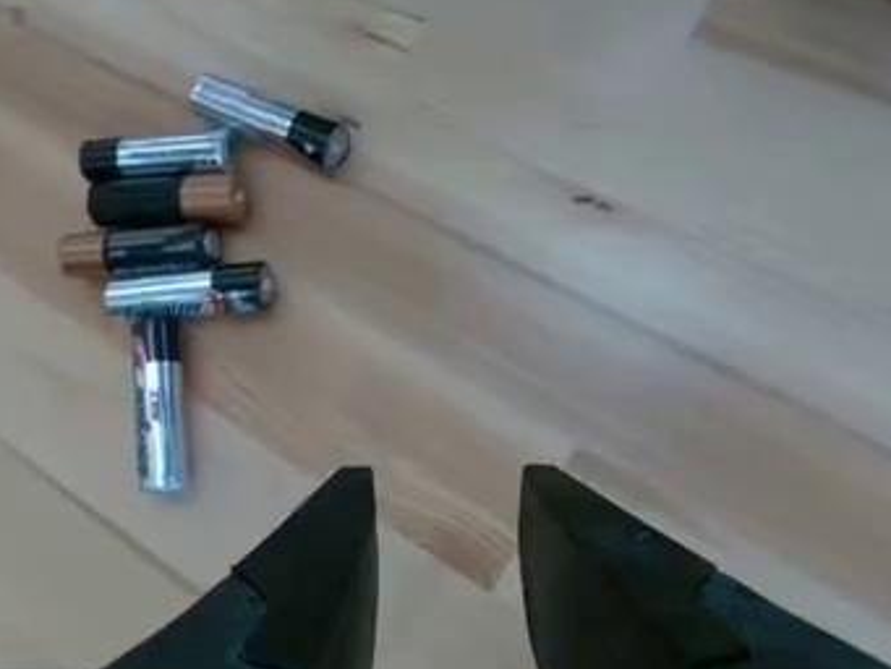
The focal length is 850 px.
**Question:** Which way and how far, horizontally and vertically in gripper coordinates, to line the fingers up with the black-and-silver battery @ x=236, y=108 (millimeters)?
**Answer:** 48 millimeters to the left, then 39 millimeters up

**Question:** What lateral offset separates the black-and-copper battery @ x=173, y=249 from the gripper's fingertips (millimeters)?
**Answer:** 65 millimeters to the left

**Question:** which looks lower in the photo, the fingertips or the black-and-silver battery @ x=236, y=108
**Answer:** the fingertips

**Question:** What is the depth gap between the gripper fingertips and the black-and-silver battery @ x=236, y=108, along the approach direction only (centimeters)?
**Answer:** 16.3 centimeters

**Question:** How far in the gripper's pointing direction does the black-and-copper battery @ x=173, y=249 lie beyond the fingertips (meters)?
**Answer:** 0.144 meters

